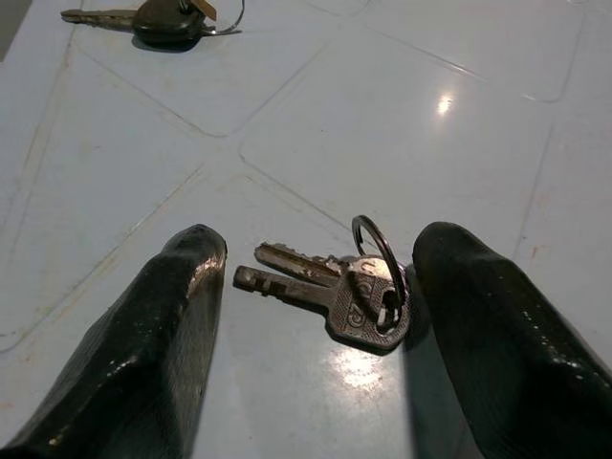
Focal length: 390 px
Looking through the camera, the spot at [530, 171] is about 144mm away.
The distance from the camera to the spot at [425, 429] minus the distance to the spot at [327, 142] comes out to -56mm.
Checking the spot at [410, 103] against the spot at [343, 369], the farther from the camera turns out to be the spot at [410, 103].
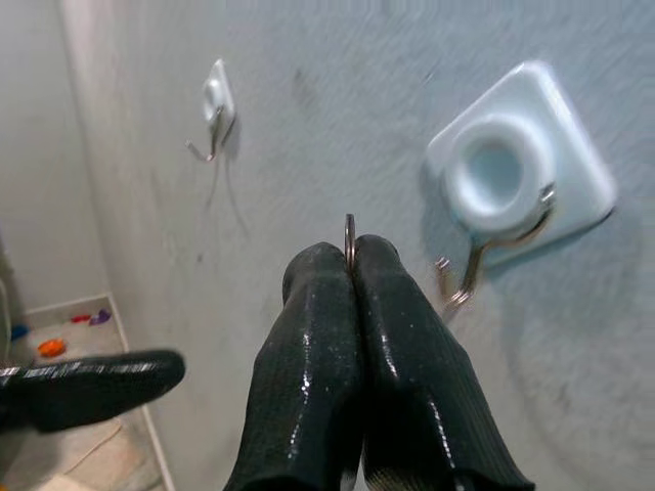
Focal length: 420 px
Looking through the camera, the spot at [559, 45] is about 106mm away.
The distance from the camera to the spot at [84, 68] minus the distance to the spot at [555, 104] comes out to 821mm.
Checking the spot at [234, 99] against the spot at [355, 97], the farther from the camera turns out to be the spot at [234, 99].
